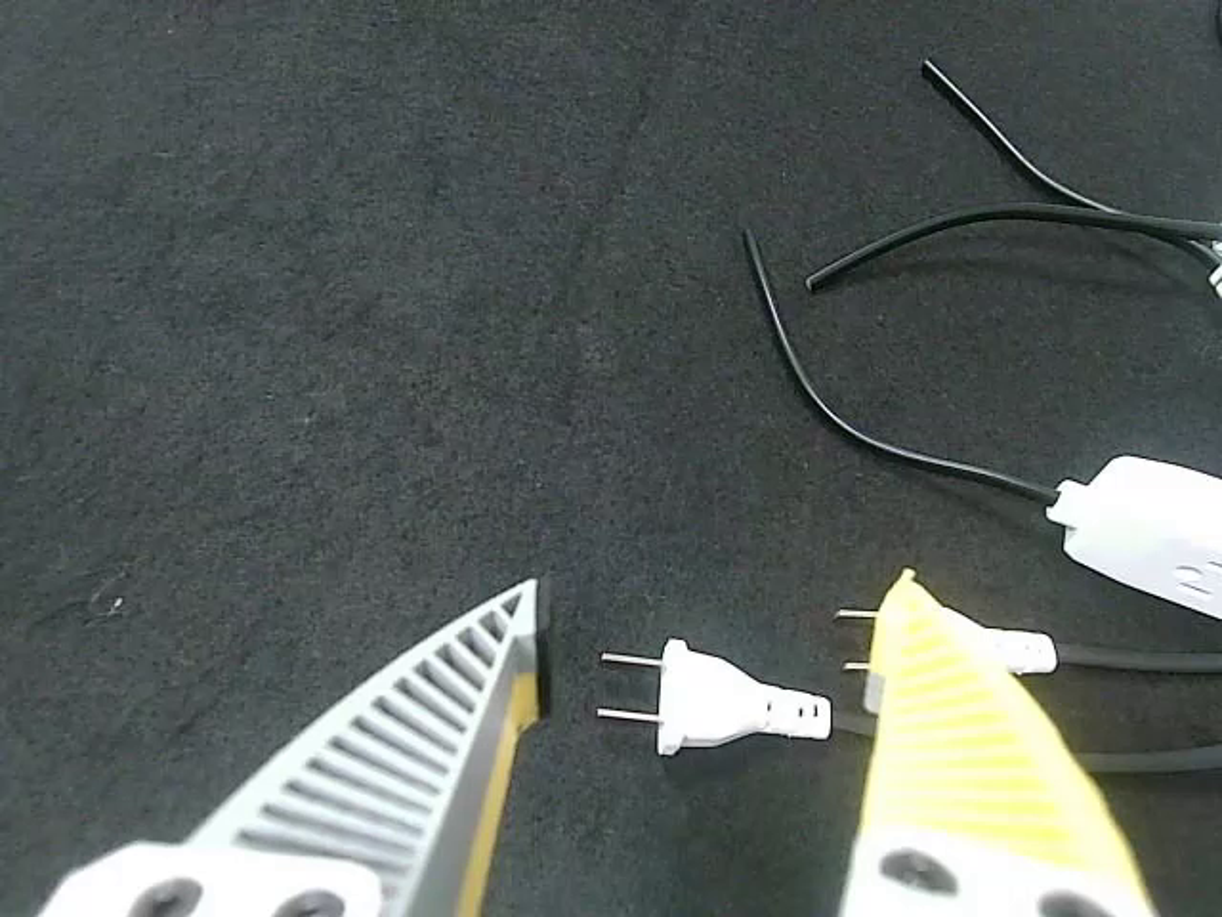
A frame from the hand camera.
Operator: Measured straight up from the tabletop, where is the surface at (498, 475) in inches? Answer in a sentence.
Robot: Relative to the tabletop, the height of the surface at (498, 475) is 0.0 inches.
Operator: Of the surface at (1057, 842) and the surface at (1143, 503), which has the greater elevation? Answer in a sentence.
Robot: Of the surface at (1057, 842) and the surface at (1143, 503), the surface at (1057, 842) is higher.
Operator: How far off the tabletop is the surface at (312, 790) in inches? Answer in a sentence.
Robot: Relative to the tabletop, the height of the surface at (312, 790) is 4.2 inches.
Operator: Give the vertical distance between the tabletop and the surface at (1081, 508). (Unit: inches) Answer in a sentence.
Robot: The surface at (1081, 508) is 0.7 inches above the tabletop.
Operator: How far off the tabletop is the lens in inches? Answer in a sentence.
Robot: The lens's height over the tabletop is 7.9 inches.
